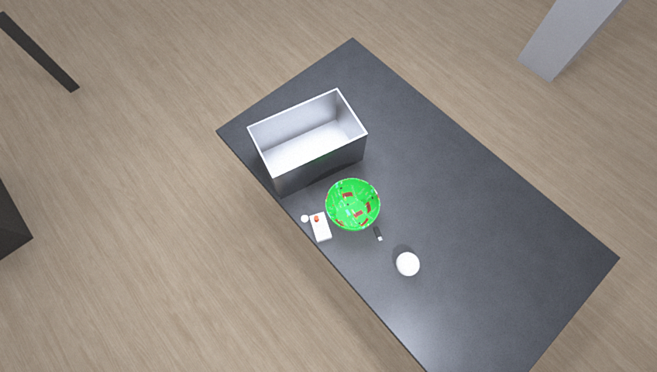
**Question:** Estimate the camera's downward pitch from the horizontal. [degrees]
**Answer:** 67°.

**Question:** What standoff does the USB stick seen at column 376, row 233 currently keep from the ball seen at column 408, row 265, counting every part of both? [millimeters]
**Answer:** 76 millimetres.

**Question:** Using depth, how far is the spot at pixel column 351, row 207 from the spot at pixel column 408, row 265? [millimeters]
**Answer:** 265 millimetres.

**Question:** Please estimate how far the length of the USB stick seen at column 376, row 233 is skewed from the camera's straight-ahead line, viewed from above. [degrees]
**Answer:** 19°.

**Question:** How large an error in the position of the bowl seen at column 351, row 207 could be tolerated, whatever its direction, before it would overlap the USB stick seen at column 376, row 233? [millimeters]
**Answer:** 30 millimetres.

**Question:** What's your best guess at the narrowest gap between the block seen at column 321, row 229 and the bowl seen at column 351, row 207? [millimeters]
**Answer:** 21 millimetres.

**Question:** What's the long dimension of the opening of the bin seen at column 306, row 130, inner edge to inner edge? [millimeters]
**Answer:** 312 millimetres.

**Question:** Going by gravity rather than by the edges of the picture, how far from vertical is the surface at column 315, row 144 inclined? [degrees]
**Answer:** 90°.

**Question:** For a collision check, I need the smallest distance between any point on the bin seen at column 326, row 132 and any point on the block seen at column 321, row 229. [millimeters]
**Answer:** 105 millimetres.

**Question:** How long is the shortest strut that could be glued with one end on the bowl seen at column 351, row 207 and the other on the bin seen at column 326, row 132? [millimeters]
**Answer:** 68 millimetres.

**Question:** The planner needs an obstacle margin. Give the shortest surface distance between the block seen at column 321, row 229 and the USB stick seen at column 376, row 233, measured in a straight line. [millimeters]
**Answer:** 138 millimetres.

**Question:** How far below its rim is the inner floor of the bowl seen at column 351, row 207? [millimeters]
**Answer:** 83 millimetres.

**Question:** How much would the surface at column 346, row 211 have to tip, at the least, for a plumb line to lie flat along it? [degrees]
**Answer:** 90°.

